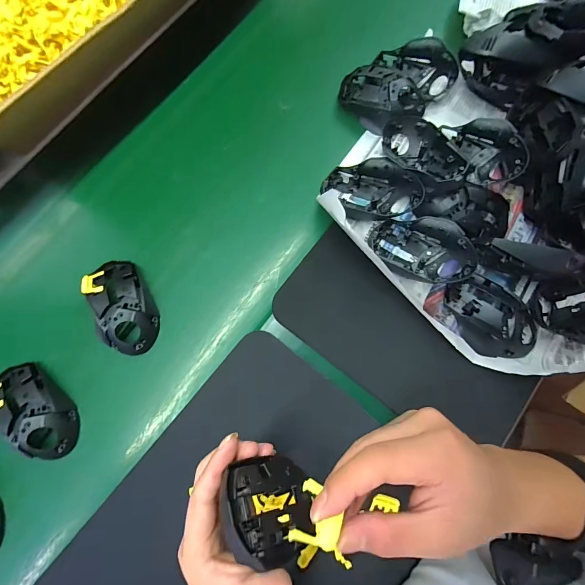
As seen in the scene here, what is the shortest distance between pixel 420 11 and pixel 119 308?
1.957 ft

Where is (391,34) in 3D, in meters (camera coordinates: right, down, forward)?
(0.148, -0.386, 0.496)

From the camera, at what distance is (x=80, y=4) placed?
1.250 ft

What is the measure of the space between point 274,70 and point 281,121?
89 mm

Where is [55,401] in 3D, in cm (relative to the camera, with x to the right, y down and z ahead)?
(-26.1, 12.0, 36.5)

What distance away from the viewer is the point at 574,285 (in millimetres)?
388

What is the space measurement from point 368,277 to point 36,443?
0.414 meters

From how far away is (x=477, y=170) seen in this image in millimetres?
421

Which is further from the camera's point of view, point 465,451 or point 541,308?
point 541,308

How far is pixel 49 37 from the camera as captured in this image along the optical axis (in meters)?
0.375

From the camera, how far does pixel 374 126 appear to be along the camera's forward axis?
44.7 centimetres

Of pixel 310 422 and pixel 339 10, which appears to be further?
pixel 339 10

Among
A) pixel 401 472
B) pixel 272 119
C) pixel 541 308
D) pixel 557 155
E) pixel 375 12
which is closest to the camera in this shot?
pixel 401 472

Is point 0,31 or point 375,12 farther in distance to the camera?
point 375,12

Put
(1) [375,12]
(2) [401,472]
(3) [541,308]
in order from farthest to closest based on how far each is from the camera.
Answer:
1. (1) [375,12]
2. (3) [541,308]
3. (2) [401,472]

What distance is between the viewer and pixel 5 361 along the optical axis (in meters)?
0.467

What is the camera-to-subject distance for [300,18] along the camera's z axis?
1.721 ft

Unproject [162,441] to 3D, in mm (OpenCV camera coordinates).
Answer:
(-144, 164, 364)

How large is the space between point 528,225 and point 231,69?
45.1 centimetres

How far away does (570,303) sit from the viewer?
400mm

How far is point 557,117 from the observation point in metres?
0.346

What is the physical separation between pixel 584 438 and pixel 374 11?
2.834 feet

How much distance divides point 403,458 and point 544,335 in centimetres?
31.0
